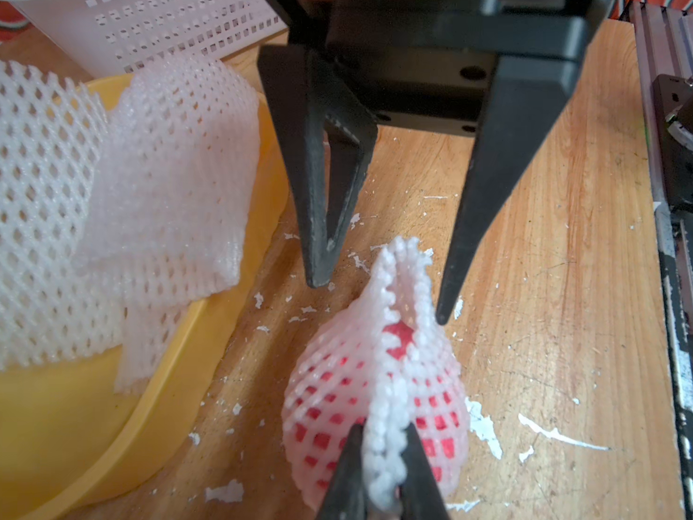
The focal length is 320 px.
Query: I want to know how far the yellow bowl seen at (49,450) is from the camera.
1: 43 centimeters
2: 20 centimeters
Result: 2: 20 centimeters
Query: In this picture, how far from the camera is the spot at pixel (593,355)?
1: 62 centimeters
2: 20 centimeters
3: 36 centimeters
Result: 2: 20 centimeters
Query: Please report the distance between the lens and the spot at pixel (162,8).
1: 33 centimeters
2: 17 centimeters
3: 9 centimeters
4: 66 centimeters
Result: 1: 33 centimeters
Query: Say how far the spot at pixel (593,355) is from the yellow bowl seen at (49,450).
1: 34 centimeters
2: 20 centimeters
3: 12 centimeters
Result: 1: 34 centimeters
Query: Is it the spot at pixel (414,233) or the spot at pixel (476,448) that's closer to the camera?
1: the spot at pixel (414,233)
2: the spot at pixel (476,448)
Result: 2: the spot at pixel (476,448)
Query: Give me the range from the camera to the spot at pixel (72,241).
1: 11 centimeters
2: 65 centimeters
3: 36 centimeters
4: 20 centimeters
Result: 4: 20 centimeters
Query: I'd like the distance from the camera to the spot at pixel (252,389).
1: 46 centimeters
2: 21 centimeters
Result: 2: 21 centimeters
